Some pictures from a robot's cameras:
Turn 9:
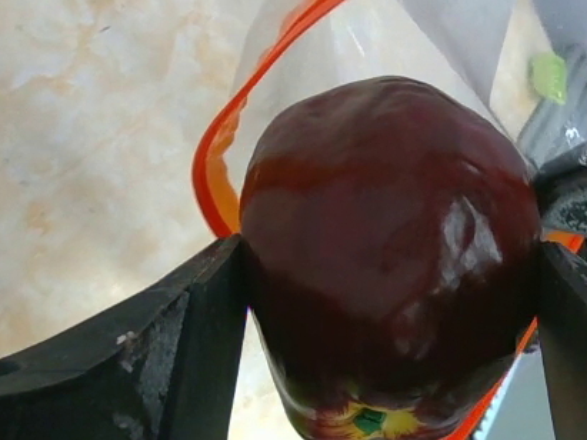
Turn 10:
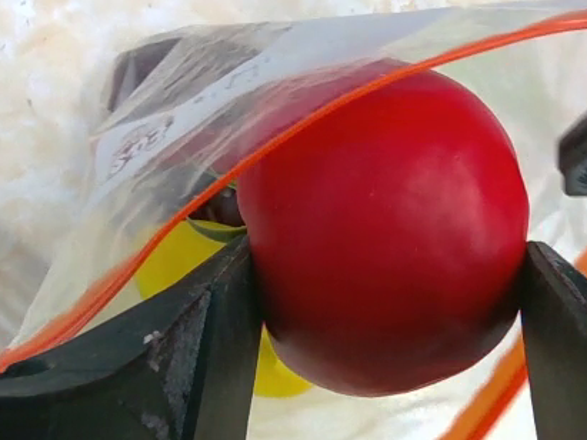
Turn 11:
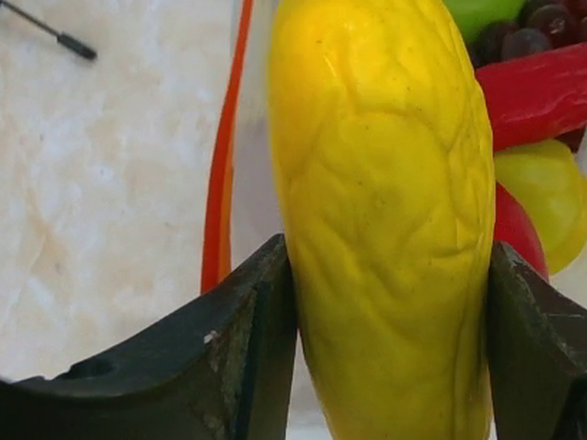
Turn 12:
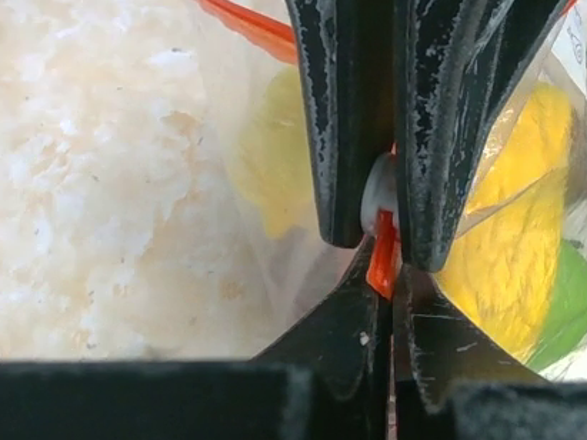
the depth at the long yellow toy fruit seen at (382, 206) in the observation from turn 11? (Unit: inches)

4.3

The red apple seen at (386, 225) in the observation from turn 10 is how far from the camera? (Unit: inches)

4.6

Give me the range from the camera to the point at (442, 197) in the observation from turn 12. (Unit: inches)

3.8

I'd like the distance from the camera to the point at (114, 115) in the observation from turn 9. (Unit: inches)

12.2

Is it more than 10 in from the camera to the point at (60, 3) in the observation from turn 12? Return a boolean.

True

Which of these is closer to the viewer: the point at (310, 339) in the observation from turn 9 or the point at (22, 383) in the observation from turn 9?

point at (22, 383) in the observation from turn 9

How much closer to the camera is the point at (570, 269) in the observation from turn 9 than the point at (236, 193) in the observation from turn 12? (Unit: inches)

9.8

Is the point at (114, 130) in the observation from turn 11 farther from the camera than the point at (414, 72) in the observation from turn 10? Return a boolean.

True

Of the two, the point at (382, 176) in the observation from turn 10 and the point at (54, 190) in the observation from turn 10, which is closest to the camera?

point at (382, 176) in the observation from turn 10

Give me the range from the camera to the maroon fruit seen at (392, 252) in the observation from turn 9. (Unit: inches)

4.6

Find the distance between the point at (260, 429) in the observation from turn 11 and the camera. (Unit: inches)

4.2

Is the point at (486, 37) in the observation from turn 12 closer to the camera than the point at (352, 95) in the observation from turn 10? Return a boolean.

True

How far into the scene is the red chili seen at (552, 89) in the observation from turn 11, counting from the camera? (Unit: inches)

7.8

